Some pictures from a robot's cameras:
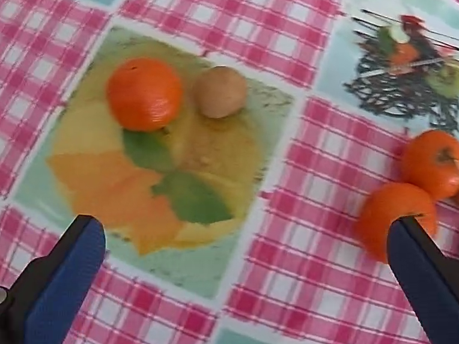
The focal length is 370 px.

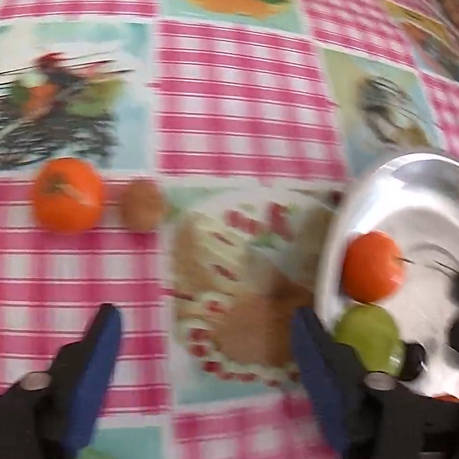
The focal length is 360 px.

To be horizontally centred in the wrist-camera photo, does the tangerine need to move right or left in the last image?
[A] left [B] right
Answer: [B]
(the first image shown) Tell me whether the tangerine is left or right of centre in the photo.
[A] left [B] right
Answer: [A]
